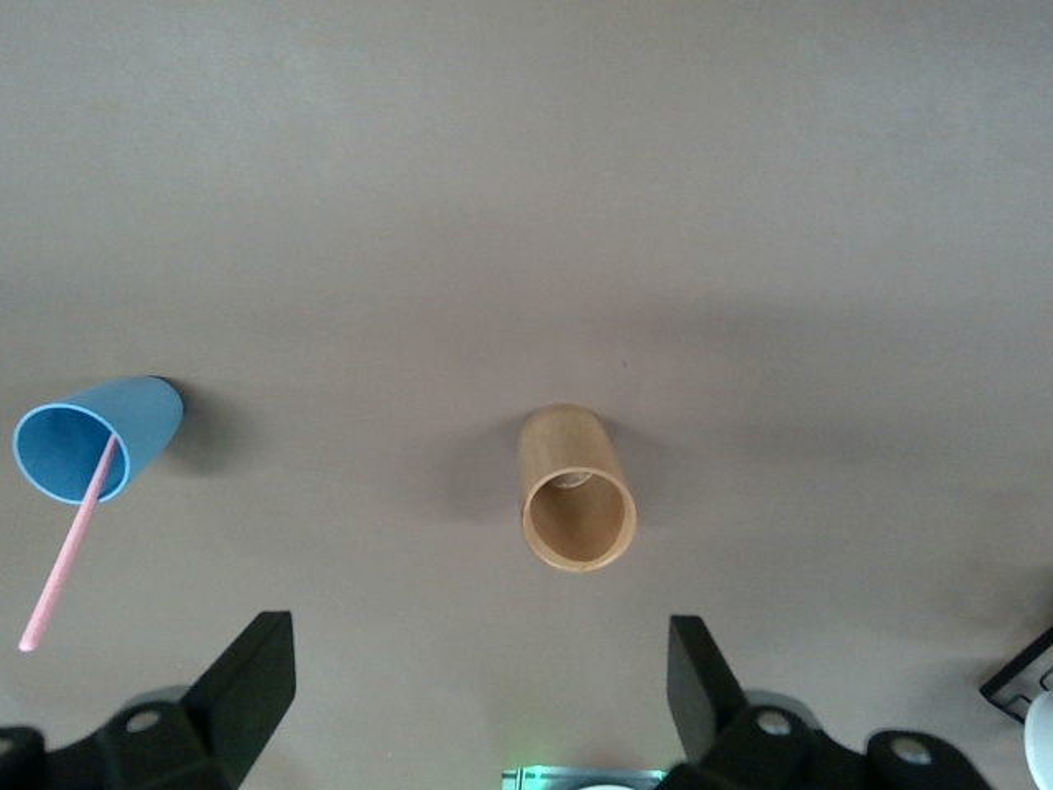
Q: From this view, does the cup appear wider than 30 mm?
A: yes
Q: Assuming the camera doesn't move, which way should the cup be pushed sideways so it sits in the horizontal centre of the image?
A: right
